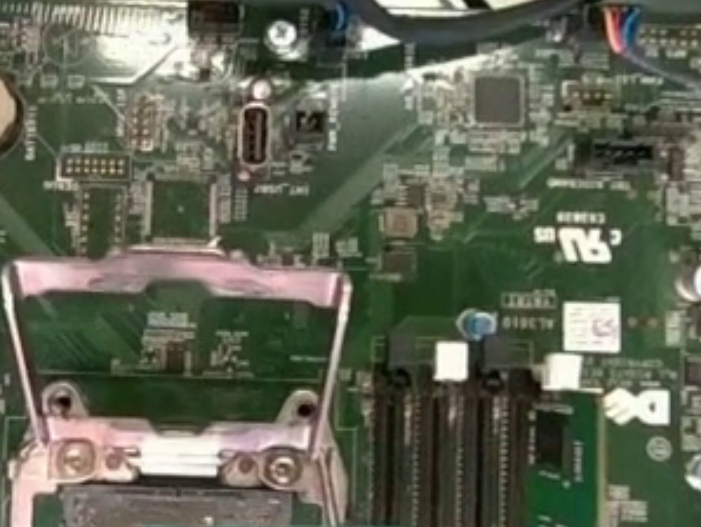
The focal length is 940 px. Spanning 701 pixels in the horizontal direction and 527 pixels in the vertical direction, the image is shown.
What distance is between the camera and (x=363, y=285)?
218 millimetres

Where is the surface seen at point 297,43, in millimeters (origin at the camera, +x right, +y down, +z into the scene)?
(-13, -52, 222)

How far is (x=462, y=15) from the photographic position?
220 mm

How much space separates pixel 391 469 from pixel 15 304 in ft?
0.313

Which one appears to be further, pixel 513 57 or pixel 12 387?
pixel 513 57

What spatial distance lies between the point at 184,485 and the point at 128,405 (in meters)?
0.022

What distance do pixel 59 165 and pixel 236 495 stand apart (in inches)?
3.38

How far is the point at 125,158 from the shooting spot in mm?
213

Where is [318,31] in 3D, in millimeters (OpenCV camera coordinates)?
(-8, -55, 222)

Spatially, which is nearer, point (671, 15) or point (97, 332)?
point (97, 332)

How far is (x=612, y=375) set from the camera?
0.227m

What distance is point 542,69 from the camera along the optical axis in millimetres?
231

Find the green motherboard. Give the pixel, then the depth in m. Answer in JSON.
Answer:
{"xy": [499, 234], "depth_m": 0.226}

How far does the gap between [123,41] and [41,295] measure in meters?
0.063

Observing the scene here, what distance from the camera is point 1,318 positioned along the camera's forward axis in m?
0.206

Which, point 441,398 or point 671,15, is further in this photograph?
point 671,15

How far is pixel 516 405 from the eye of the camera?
215 millimetres

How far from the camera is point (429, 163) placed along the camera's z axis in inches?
8.85
